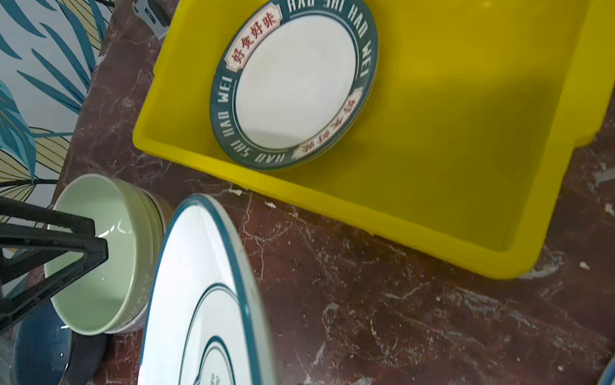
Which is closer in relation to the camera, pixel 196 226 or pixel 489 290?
pixel 196 226

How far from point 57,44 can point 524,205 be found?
2.614 feet

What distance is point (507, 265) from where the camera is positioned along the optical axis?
183mm

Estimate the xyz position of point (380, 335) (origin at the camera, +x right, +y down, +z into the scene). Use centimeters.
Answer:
(6.1, 11.5, 29.2)

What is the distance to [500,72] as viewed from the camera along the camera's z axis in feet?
0.99

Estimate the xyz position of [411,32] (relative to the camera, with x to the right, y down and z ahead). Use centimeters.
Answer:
(10.0, -14.5, 34.7)

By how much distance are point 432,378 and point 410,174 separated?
157 millimetres

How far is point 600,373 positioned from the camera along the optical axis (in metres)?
0.23

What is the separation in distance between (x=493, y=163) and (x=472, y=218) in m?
0.04

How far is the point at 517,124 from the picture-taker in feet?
0.94

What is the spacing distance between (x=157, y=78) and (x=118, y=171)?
0.732 ft

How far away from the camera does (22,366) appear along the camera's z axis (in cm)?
40.6

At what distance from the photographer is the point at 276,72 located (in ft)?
1.31

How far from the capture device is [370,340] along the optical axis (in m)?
0.29

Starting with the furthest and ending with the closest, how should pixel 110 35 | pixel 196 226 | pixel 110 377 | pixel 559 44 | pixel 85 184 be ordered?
pixel 110 35 > pixel 110 377 > pixel 85 184 > pixel 559 44 > pixel 196 226

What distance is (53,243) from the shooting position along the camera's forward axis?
0.20 meters

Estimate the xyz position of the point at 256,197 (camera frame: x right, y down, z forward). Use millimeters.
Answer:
(-60, 6, 385)

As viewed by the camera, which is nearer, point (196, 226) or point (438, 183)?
point (196, 226)

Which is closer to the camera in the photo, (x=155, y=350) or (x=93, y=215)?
(x=155, y=350)

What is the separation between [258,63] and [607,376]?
399 mm

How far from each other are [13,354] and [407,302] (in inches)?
19.61

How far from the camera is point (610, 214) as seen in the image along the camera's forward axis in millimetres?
252

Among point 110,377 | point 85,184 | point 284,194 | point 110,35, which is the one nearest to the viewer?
point 284,194
